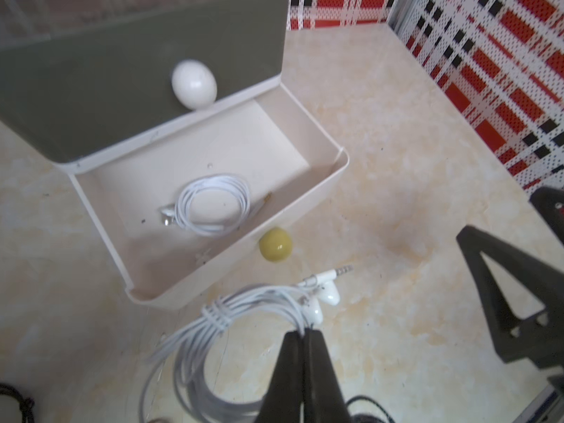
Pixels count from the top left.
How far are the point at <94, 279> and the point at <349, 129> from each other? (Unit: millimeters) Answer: about 410mm
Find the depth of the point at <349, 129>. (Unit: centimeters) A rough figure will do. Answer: about 42cm
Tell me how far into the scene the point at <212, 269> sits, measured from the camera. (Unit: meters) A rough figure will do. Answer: about 0.18m
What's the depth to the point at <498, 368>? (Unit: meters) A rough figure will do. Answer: about 0.28m
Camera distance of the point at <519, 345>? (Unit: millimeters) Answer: about 129mm
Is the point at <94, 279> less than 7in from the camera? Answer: nope
